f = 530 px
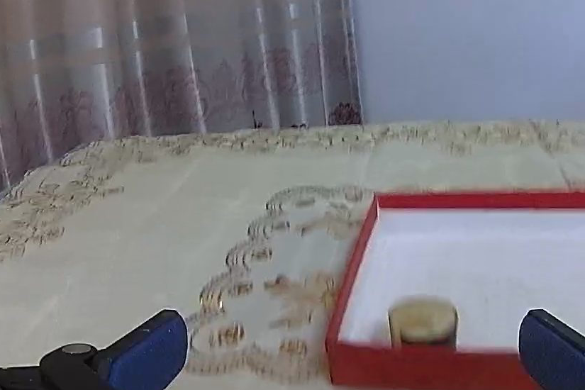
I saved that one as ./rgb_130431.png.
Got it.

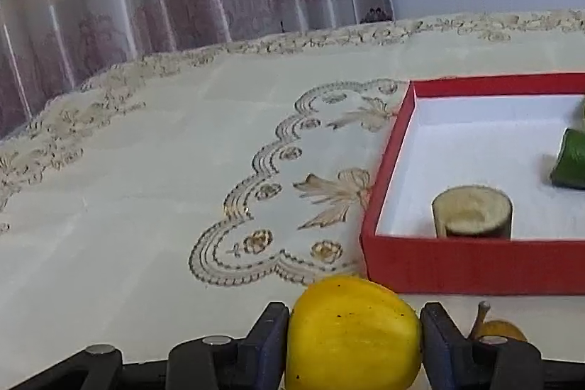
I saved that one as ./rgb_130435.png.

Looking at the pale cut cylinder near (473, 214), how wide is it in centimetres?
3.5 cm
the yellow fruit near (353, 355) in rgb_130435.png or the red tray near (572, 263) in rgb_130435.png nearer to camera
the yellow fruit
